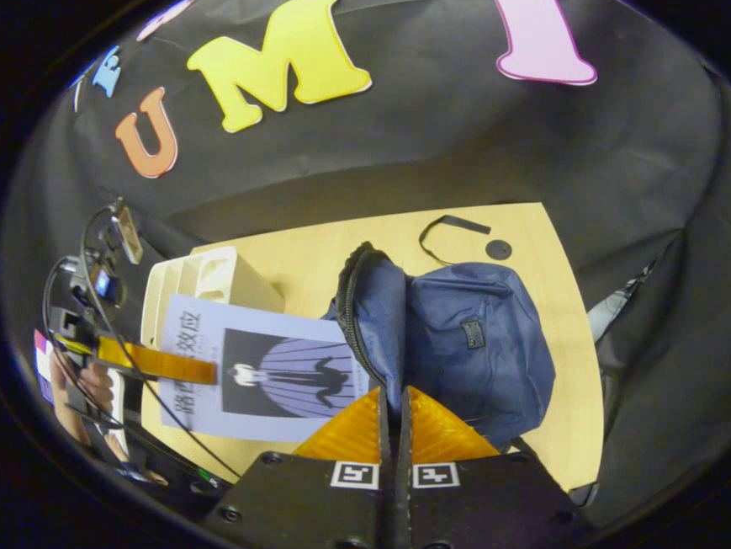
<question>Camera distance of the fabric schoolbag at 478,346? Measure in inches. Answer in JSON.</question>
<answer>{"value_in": 14.5}</answer>
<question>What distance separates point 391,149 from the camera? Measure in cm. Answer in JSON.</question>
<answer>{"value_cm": 46.2}</answer>
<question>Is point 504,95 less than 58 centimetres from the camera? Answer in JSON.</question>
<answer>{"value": true}</answer>
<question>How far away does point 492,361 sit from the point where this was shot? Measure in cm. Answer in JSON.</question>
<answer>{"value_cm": 34.8}</answer>
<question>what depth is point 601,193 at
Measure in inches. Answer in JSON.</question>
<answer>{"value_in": 16.0}</answer>
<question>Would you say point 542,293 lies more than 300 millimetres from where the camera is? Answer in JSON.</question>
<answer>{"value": true}</answer>
